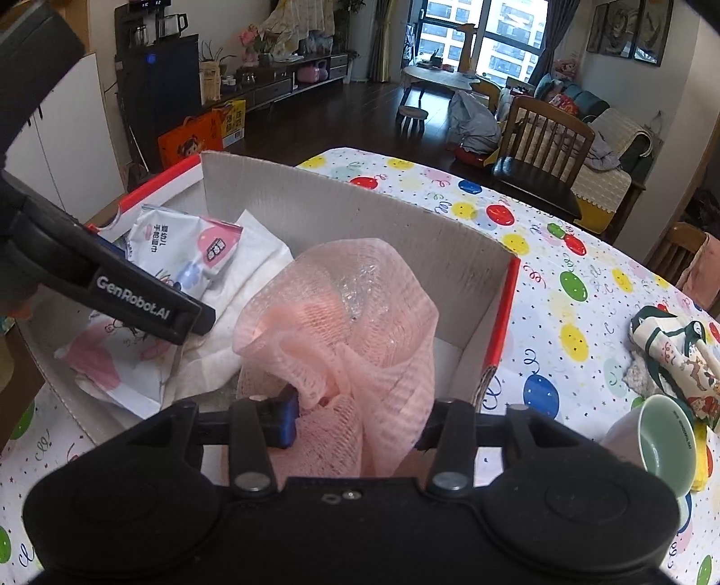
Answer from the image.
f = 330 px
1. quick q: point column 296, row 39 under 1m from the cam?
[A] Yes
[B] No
B
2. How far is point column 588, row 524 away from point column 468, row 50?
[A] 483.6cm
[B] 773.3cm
A
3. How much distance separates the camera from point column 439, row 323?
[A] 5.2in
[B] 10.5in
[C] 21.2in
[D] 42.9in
B
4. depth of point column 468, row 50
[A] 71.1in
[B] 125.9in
B
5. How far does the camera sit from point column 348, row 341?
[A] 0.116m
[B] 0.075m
A
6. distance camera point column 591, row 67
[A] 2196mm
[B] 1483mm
A
